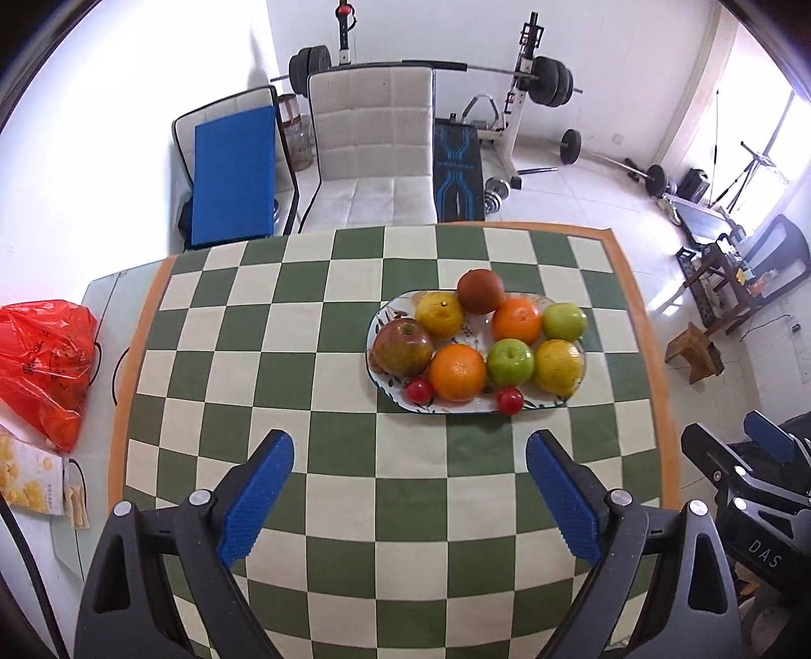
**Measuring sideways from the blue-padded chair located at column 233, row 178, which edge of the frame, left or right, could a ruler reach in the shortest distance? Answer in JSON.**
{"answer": "left"}

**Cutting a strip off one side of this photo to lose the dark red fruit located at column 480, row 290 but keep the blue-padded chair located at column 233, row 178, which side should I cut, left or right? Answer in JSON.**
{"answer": "right"}

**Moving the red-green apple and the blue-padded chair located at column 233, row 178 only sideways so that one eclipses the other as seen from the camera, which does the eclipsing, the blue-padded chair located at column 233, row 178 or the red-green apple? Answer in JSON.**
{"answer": "the red-green apple"}

